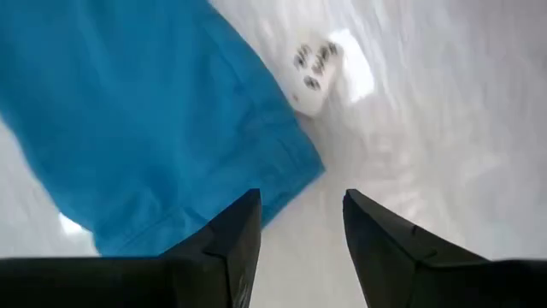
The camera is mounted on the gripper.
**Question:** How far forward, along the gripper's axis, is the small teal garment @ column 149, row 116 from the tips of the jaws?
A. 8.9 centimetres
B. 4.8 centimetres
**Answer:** A

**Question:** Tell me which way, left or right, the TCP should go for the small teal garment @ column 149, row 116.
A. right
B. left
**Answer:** B

